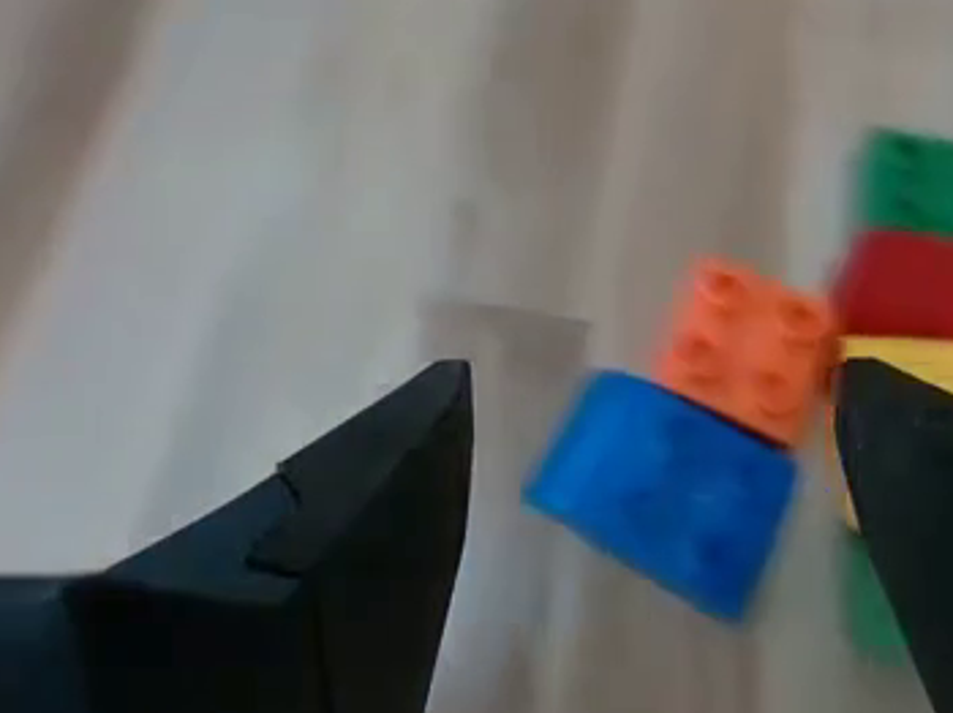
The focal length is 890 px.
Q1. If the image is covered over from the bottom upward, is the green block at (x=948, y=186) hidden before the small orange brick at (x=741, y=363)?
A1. No.

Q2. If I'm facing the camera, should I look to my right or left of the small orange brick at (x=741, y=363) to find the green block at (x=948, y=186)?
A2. Left.

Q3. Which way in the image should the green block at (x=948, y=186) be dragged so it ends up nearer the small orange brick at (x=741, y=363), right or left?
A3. Left.

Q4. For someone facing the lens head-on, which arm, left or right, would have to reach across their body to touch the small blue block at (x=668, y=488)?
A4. Right.

